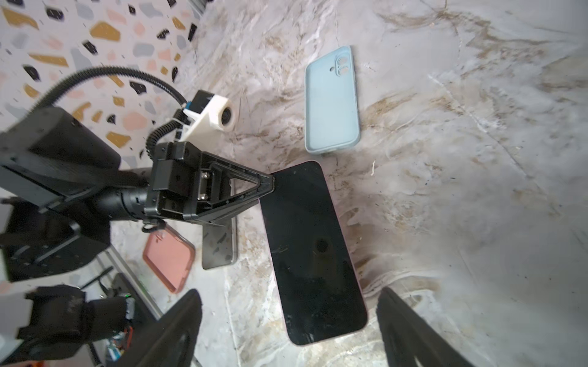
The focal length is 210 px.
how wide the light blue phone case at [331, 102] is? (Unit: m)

0.078 m

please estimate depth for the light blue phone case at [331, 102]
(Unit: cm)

29.5 cm

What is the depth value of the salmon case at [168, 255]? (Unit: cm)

38.6 cm

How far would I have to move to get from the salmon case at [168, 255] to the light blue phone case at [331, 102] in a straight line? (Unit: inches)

15.1 in

